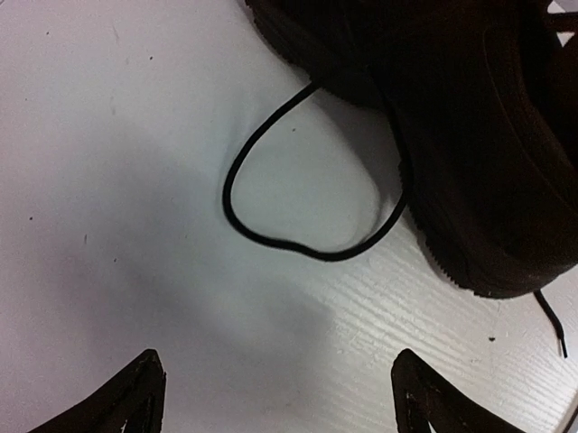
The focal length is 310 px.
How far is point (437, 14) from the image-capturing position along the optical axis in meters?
0.080

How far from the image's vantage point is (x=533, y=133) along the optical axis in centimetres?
7.2

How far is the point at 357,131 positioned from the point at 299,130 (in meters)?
0.033

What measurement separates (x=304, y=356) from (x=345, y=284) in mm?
43

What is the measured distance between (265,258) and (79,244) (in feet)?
0.360

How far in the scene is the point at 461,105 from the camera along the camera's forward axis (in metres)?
0.092

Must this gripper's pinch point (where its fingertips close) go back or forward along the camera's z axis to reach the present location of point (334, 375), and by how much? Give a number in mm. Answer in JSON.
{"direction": "forward", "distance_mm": 49}

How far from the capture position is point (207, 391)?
0.140 metres

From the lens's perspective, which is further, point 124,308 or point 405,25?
point 124,308

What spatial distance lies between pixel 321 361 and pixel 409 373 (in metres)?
0.072

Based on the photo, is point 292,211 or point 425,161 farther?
point 292,211

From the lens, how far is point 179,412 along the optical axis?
0.137m

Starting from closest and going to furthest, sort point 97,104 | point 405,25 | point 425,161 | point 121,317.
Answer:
point 405,25, point 425,161, point 121,317, point 97,104

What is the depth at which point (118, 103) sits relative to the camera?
0.552 feet

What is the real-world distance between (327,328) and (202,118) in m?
0.132

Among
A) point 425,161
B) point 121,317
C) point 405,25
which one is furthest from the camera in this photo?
point 121,317

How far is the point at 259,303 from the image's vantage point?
149mm

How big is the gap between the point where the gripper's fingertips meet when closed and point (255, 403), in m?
0.068

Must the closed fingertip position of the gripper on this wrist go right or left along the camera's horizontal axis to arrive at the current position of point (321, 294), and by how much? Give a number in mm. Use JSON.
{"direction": "right", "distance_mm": 20}

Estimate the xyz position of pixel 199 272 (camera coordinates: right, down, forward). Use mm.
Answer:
(-42, 32, 151)

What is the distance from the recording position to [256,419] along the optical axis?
0.137 metres

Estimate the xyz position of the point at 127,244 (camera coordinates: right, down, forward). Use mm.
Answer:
(-83, 18, 153)

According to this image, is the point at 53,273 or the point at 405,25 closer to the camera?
the point at 405,25

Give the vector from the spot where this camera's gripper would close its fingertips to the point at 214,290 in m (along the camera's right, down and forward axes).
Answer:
(-0.034, -0.012, 0.056)

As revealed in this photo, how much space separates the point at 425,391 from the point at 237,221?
0.116 metres

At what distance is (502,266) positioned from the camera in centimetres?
10.7

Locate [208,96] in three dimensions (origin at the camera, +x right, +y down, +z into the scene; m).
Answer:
(-0.043, -0.067, 0.169)
